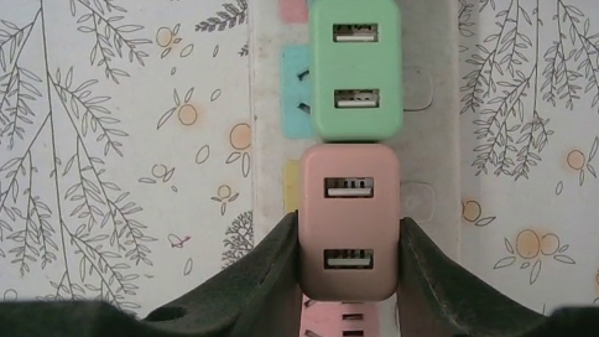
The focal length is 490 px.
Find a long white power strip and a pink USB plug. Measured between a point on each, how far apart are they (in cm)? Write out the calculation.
Long white power strip: pixel (433, 56), depth ≈ 18.0 cm
Pink USB plug: pixel (349, 192), depth ≈ 13.0 cm
Difference in the image plane ≈ 5.6 cm
Depth difference = 18.0 − 13.0 = 5.0 cm
Distance = √(difference in the image plane² + depth difference²) = √(5.6² + 5.0²) = 7.5 cm
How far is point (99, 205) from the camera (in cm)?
20.4
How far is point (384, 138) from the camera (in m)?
0.13
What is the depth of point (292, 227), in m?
0.13
